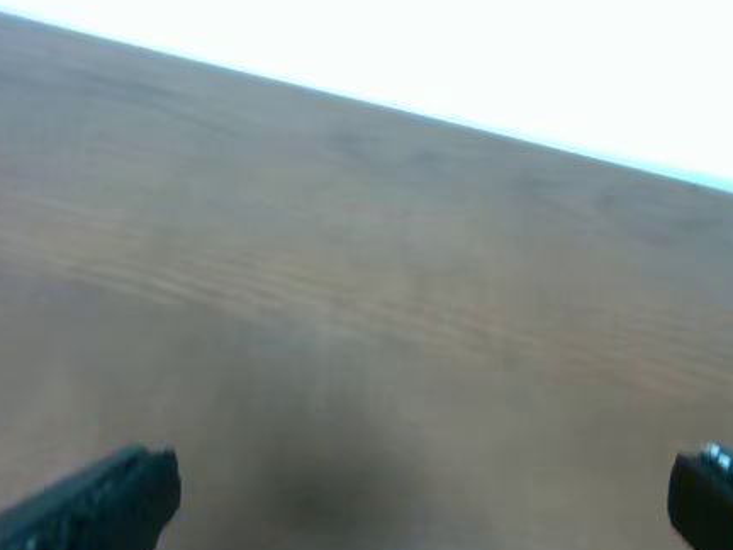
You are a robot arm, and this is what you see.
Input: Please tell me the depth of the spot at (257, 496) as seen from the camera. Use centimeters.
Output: approx. 29.6 cm
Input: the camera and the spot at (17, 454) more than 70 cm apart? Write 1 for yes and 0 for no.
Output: 0
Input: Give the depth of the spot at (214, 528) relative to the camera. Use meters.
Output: approx. 0.282 m
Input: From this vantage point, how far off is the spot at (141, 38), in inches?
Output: approx. 24.2 in
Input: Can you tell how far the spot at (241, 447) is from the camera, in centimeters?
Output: approx. 31.4 cm
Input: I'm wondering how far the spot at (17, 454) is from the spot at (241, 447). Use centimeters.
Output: approx. 10.7 cm
